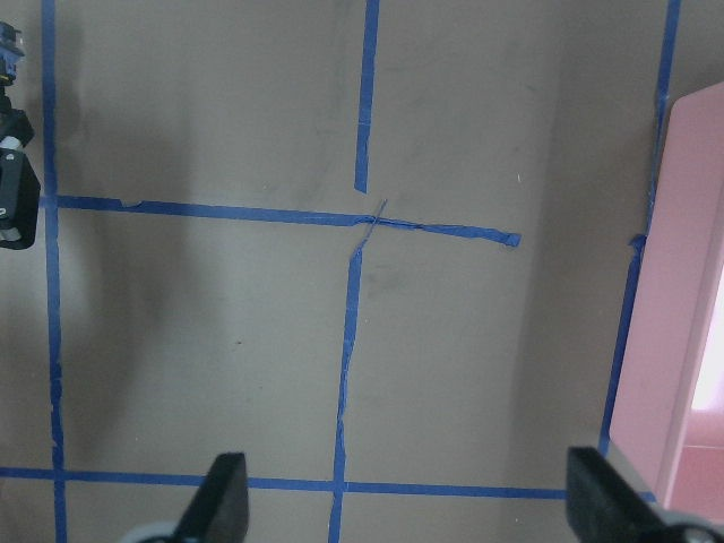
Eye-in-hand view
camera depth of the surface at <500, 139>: 42.0cm
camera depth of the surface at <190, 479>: 45.9cm
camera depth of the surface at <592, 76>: 41.4cm
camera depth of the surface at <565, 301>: 44.5cm
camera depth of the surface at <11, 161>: 33.3cm
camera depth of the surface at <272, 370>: 44.5cm
